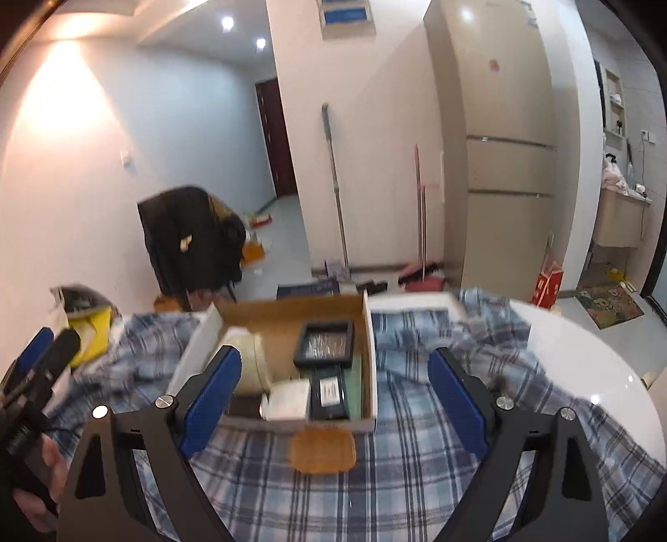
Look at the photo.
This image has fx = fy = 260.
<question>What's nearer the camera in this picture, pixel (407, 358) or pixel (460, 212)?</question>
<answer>Pixel (407, 358).</answer>
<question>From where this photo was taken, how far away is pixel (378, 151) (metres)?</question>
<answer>1.382 m.</answer>
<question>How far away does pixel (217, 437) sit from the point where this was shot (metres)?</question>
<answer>0.229 m.</answer>
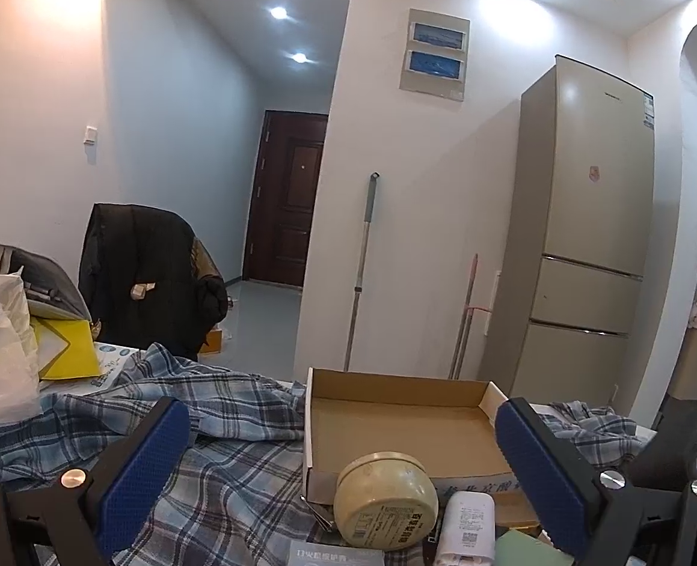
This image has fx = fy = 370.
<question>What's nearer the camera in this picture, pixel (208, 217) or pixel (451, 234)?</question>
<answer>Pixel (451, 234).</answer>
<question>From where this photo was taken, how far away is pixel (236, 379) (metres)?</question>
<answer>0.389 m.</answer>
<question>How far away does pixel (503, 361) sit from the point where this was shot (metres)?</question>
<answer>1.475 m.</answer>
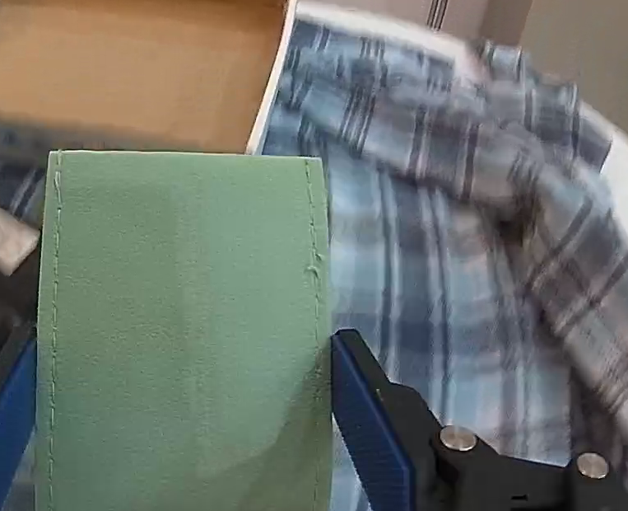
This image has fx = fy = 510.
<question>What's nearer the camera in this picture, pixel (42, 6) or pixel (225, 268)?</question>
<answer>Pixel (225, 268).</answer>
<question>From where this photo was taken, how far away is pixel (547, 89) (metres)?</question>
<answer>0.321 m.</answer>
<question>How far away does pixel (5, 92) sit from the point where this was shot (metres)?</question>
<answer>0.249 m.</answer>
